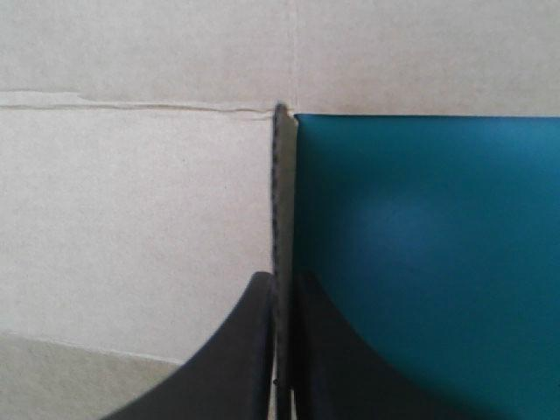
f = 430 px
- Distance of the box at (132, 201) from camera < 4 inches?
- nope
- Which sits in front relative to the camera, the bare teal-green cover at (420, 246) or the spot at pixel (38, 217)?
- the bare teal-green cover at (420, 246)
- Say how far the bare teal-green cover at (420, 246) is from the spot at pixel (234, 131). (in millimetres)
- about 81 millimetres
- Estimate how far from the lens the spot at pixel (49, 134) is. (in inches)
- about 7.4 inches
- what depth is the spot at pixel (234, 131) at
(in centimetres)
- about 16.4 centimetres
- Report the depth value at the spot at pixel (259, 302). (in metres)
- about 0.099 metres
